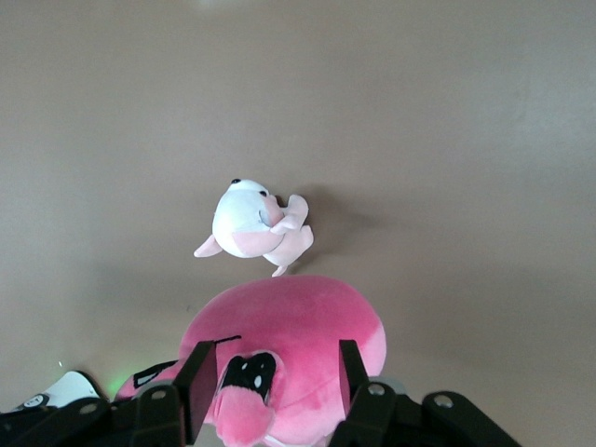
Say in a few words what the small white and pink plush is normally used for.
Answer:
Playing and cuddling
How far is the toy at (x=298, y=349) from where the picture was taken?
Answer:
20.1 cm
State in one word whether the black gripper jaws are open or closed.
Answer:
Open
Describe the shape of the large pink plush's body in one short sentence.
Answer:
Its body is plump and rounded.
